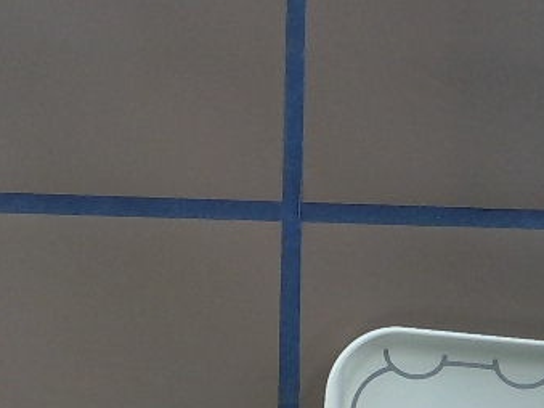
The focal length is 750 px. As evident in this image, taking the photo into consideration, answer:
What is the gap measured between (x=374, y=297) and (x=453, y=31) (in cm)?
14.4

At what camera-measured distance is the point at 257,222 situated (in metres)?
0.372

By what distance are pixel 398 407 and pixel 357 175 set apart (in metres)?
0.116

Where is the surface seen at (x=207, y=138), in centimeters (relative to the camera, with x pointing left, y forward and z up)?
(3.2, 37.5, 3.2)

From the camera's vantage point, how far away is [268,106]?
380 millimetres

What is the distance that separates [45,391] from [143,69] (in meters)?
0.165

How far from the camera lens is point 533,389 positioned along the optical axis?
0.369 meters

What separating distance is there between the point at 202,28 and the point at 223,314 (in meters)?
0.144

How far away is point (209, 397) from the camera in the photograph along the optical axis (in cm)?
35.7

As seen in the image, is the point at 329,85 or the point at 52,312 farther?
the point at 329,85

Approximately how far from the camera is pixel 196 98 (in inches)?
14.86

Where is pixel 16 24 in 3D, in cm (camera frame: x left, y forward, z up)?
(12.7, 37.5, 8.9)

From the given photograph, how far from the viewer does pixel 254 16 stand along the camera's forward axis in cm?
38.6

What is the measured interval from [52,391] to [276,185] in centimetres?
14.8

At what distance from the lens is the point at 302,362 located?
36.4 cm

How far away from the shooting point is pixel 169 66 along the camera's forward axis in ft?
1.242

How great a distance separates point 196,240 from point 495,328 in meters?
0.156

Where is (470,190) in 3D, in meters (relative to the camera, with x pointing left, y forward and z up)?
(-0.101, 0.383, 0.007)

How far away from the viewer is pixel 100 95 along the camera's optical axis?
37.4 centimetres

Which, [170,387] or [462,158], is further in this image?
[462,158]
